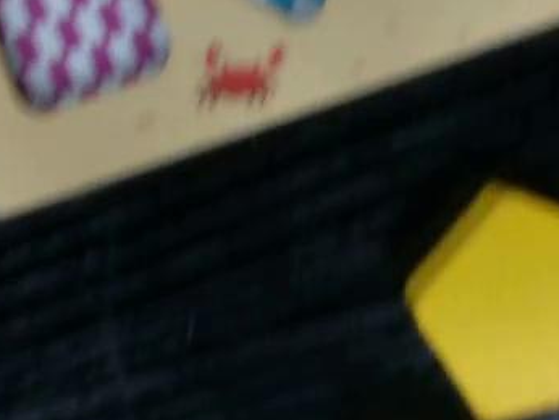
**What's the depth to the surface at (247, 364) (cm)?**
It's roughly 20.5 centimetres from the lens.

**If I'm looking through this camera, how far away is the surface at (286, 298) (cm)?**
20.3 centimetres, roughly.

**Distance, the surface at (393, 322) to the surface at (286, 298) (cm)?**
Around 2.3 centimetres.

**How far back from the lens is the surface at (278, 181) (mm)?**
Somewhere near 199 millimetres.

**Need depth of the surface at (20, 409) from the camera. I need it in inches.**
That's 8.0 inches.

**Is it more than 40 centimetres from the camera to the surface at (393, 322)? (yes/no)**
No.

